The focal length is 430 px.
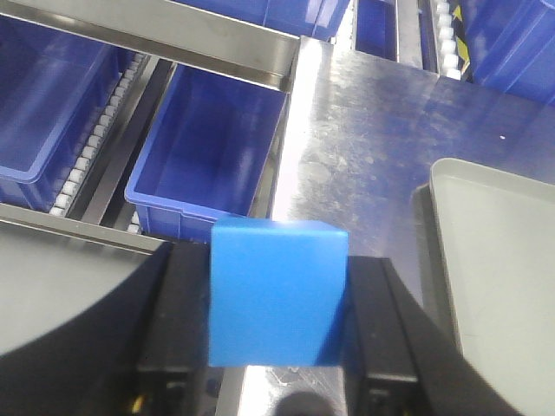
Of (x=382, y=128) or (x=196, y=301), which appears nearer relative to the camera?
(x=196, y=301)

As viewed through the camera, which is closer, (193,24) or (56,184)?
(193,24)

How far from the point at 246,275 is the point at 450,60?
625 millimetres

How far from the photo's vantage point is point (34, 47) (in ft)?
3.48

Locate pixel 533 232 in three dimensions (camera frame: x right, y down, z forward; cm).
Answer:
(23.5, 3.9, 38.3)

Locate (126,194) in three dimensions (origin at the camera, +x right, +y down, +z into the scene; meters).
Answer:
(-0.255, 0.010, 0.774)

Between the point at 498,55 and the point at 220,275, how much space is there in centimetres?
56.2

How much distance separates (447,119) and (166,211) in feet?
1.70

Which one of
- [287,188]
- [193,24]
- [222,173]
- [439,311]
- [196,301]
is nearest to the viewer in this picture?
[196,301]

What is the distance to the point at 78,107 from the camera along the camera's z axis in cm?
88.1

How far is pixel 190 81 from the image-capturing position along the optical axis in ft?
3.45

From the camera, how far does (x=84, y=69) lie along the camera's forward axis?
108.6 centimetres

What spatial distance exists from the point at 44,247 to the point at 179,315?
41.40 inches

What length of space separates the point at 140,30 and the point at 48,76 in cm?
62.3

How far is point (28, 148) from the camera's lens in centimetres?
92.6

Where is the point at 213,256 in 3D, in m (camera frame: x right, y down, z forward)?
(-0.013, 0.016, 0.103)

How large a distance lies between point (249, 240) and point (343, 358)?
36 mm

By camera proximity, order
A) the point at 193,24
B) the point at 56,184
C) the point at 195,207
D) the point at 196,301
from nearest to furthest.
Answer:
1. the point at 196,301
2. the point at 193,24
3. the point at 195,207
4. the point at 56,184

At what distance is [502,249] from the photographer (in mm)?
361

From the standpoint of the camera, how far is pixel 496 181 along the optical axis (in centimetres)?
40.6

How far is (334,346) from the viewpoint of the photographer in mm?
106

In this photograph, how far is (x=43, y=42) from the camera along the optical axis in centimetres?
105.0

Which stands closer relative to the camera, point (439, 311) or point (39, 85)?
point (439, 311)
